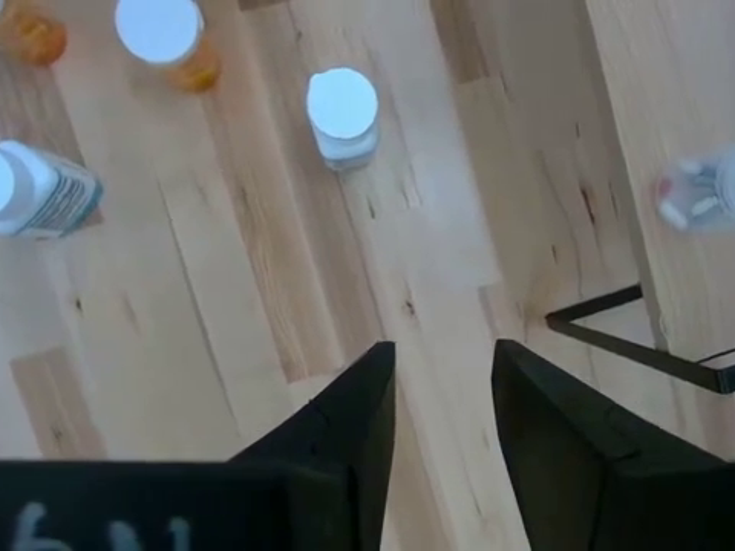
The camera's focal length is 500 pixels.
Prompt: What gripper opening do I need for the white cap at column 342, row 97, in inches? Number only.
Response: 1.5

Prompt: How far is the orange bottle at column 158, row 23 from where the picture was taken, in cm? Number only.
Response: 27.5

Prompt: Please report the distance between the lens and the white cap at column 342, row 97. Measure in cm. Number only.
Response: 27.3

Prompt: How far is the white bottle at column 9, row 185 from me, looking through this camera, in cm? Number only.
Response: 25.7

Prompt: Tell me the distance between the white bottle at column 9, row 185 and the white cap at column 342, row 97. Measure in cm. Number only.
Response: 17.9

